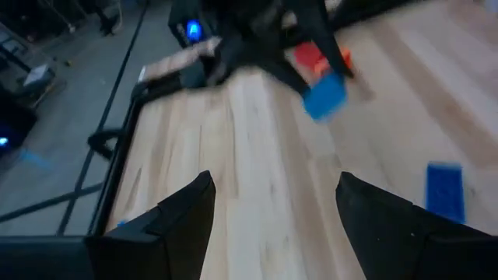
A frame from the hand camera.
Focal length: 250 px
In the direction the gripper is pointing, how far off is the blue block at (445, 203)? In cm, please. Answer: Around 12.5 centimetres
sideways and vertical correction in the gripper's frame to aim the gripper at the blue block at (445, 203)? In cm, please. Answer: Right 19.0 centimetres, then down 9.2 centimetres
